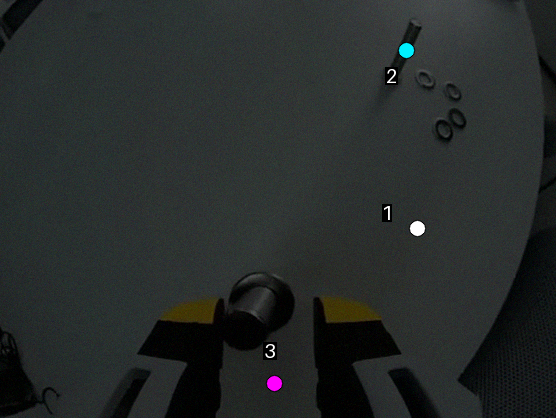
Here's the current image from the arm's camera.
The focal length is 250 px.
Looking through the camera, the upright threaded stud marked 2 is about 13.0cm away.
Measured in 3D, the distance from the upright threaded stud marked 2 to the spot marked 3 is 23.8cm.
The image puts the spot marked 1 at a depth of 15.0cm.
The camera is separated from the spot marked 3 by 14.1cm.
